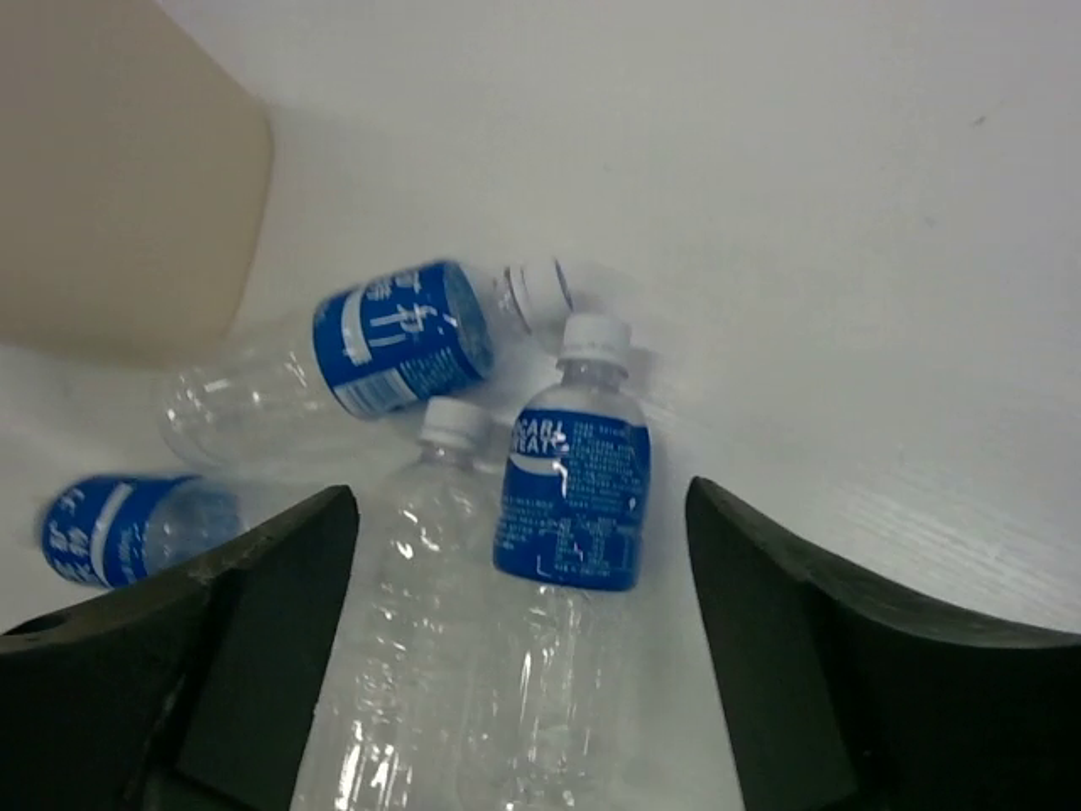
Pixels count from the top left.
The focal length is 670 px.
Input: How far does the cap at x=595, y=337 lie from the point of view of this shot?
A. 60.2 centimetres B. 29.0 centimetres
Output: B.
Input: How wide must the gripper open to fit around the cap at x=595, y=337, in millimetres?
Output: 20 millimetres
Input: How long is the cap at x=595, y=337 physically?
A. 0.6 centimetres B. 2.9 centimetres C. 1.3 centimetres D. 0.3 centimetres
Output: B.
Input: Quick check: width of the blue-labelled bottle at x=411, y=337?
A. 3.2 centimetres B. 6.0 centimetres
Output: B.
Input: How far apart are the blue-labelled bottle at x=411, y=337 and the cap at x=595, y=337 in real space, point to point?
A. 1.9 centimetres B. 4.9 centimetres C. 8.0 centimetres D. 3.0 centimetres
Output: C.
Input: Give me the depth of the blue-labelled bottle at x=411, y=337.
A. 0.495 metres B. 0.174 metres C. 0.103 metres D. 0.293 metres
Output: D.
